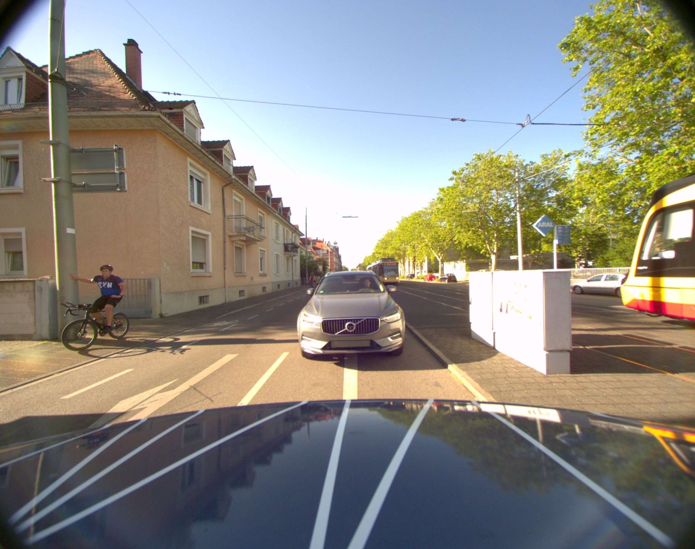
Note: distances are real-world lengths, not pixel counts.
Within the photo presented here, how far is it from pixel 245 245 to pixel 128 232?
7747mm

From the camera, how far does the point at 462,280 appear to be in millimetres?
41838

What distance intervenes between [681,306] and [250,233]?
62.8ft

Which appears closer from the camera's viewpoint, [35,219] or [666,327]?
[666,327]

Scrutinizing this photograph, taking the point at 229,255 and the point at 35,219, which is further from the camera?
the point at 229,255

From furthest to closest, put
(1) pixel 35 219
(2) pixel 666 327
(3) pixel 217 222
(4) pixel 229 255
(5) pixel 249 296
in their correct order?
1. (5) pixel 249 296
2. (4) pixel 229 255
3. (3) pixel 217 222
4. (1) pixel 35 219
5. (2) pixel 666 327

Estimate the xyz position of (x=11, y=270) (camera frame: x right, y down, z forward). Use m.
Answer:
(-13.33, -0.28, 9.65)

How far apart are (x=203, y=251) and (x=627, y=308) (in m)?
18.9

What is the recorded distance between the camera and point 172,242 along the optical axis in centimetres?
1002

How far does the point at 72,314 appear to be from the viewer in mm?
5393

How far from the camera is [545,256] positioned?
1551 inches

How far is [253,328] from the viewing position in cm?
820

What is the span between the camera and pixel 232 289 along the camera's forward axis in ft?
48.6

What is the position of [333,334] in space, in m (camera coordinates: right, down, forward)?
(-0.23, 0.87, 3.72)

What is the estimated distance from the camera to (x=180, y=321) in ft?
30.5

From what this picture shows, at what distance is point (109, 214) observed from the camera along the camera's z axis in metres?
9.20

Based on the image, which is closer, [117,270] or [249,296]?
[117,270]

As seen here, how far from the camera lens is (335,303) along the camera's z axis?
16.0ft

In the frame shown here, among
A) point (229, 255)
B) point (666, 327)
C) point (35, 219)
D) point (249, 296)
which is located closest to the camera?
point (666, 327)

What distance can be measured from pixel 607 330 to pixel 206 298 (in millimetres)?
14979

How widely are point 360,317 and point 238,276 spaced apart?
13.6 meters

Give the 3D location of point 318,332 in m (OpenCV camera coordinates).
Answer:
(-0.49, 0.88, 3.87)

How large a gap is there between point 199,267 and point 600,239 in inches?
2219
